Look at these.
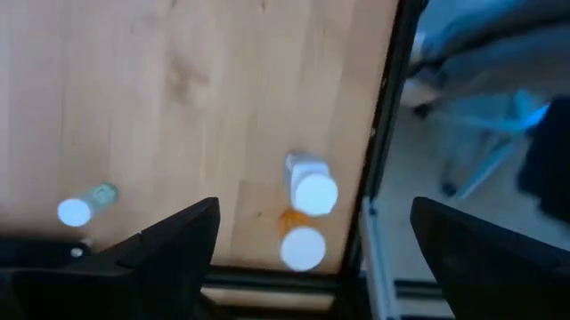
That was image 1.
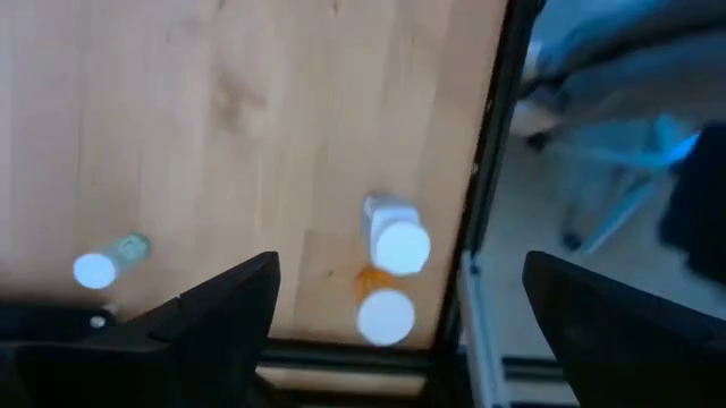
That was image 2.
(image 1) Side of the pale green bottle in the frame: left.
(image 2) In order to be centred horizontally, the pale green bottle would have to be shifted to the right.
